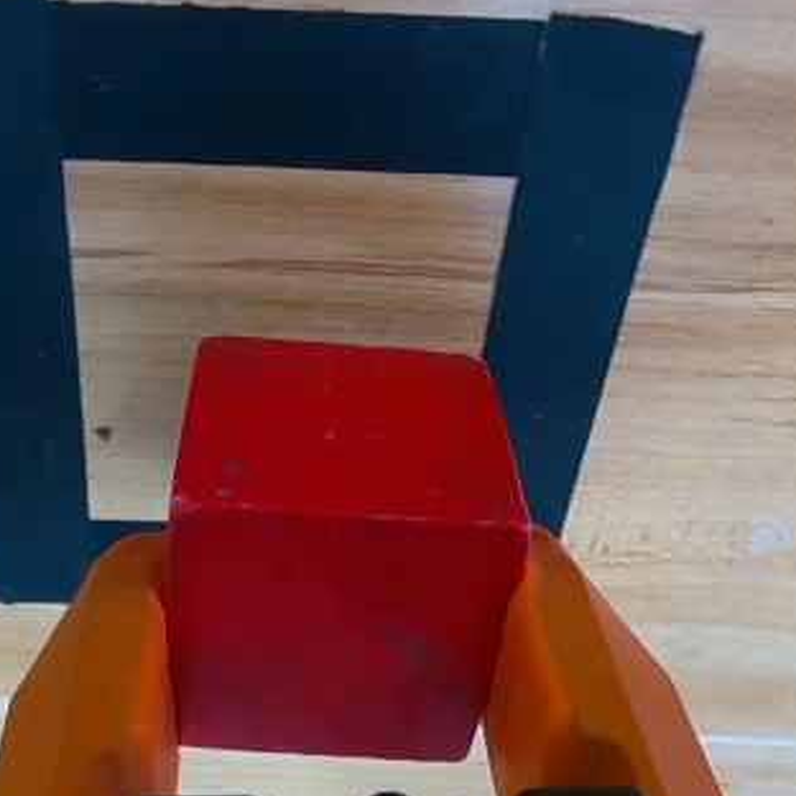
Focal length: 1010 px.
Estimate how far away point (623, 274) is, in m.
0.145
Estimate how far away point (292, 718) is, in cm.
13.4
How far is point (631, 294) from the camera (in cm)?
14.7
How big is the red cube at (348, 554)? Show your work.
Physical span ≈ 5.5 cm
Endpoints: (335, 752), (362, 347)
Span in the image = √((362 − 335)² + (752 − 347)²) = 406 px
